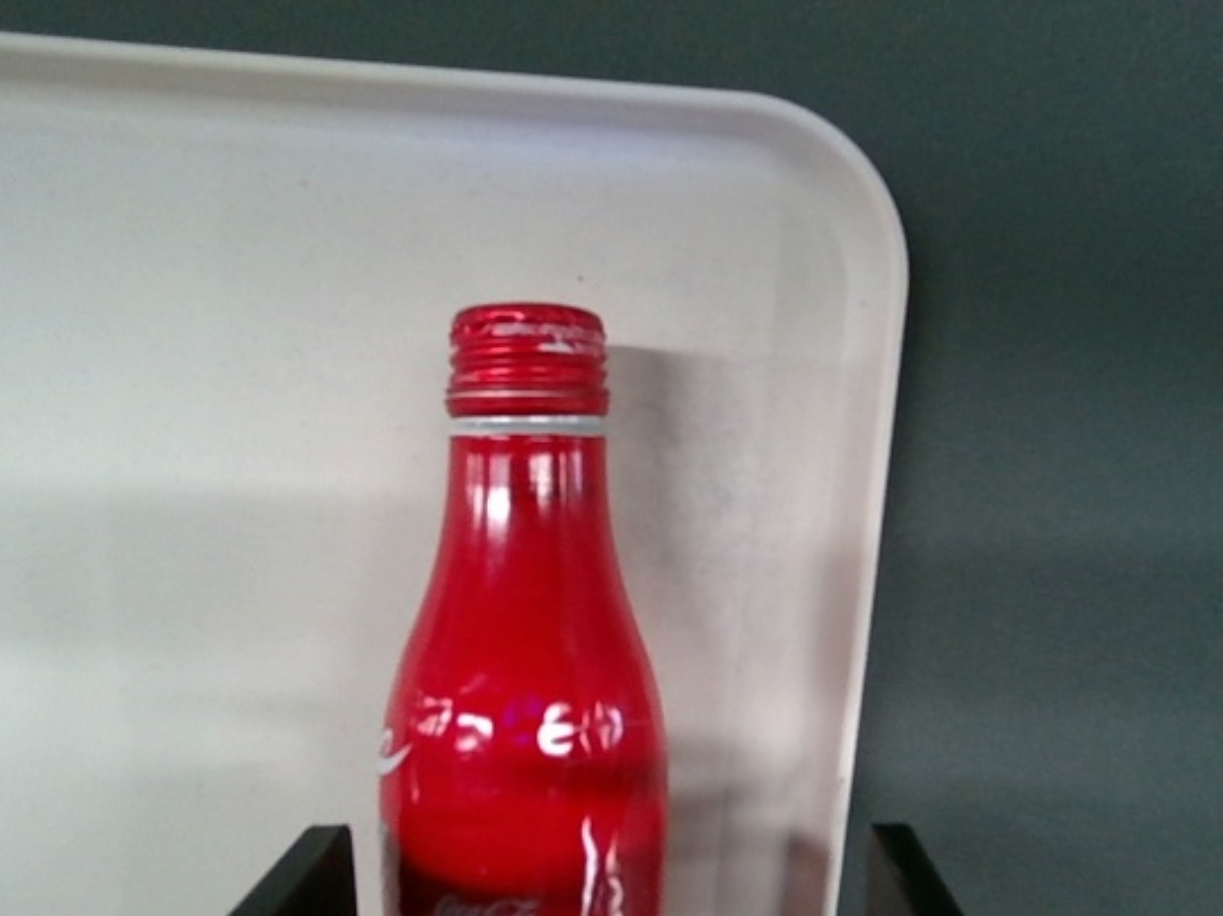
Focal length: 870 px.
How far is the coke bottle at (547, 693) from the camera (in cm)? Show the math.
Actual size: about 4.4 cm
Endpoints: (393, 693), (655, 693)
Size in pixels = 655 - 393 = 262 px
Depth = focal length * actual size / size in pixels = 870 * 4.4 / 262 = 14.6 cm
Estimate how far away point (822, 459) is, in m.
0.186
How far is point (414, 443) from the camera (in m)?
0.188
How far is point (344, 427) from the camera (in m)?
0.188
